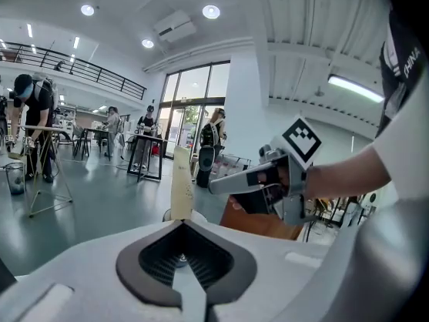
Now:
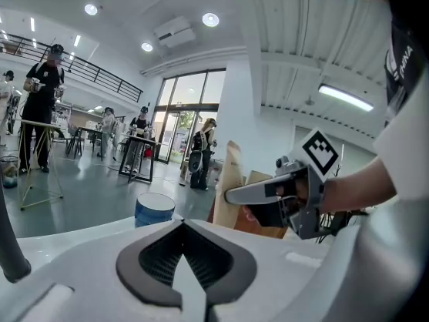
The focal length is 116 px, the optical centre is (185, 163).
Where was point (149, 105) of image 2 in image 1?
[154, 102]
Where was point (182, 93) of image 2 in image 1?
[186, 88]
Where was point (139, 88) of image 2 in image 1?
[142, 85]
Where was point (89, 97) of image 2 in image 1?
[93, 97]
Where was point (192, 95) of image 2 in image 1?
[196, 90]
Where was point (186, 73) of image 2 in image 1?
[190, 67]
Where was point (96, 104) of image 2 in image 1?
[100, 104]
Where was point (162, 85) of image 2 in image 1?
[165, 81]
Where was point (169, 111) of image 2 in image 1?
[174, 107]
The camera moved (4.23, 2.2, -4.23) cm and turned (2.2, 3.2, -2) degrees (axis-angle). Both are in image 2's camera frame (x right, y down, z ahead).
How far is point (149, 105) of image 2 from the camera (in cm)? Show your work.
Match in image 1: (154, 102)
Lens distortion: too large to triangulate
Estimated depth ≈ 542.5 cm
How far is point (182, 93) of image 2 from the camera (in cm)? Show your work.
Match in image 1: (186, 88)
Lens distortion: too large to triangulate
Estimated depth ≈ 474.4 cm
